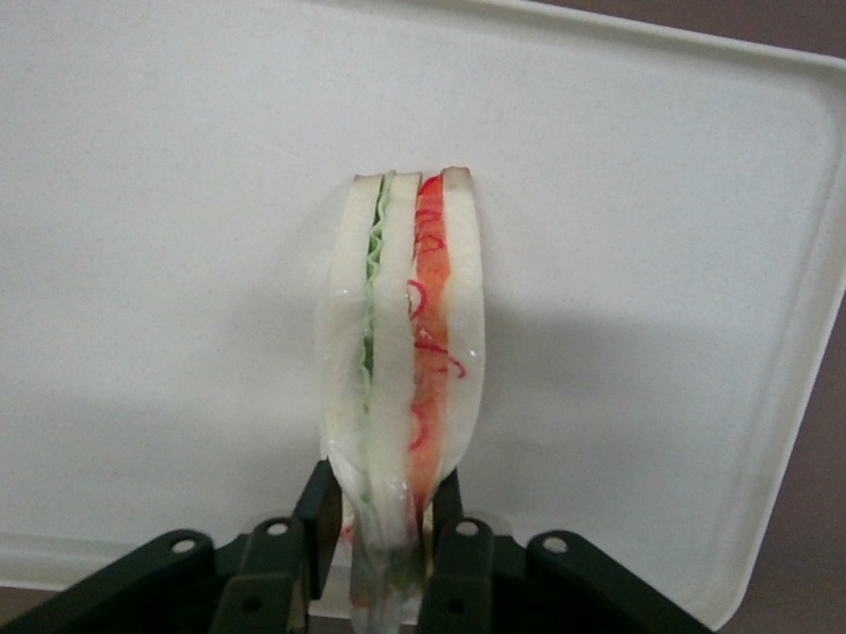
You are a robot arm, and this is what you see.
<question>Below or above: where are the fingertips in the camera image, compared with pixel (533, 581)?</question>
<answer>above</answer>
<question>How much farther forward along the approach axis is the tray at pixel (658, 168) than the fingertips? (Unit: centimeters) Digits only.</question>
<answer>6.1</answer>
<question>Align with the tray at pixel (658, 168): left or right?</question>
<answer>right</answer>
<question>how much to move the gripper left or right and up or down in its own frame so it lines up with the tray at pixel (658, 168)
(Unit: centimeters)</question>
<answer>right by 10.6; up by 10.7</answer>
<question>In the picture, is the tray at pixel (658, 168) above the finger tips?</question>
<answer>yes</answer>
